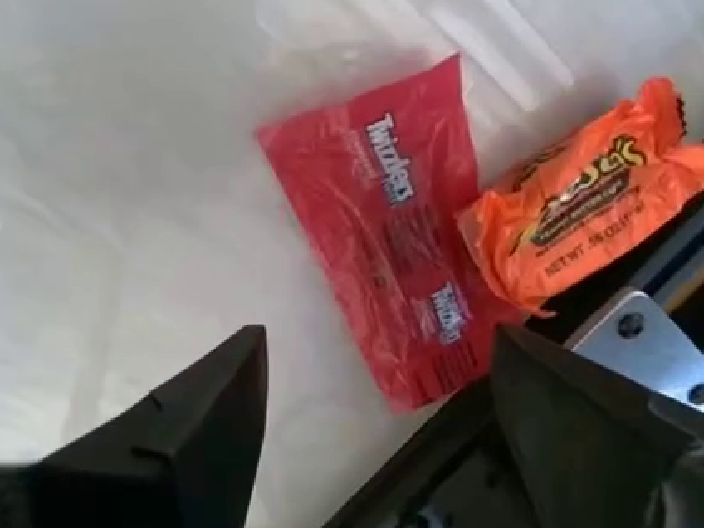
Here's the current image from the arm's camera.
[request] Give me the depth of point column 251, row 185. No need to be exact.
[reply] 14 centimeters
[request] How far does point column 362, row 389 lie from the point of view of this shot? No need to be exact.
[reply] 18 centimeters
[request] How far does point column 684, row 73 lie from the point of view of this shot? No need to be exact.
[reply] 17 centimeters
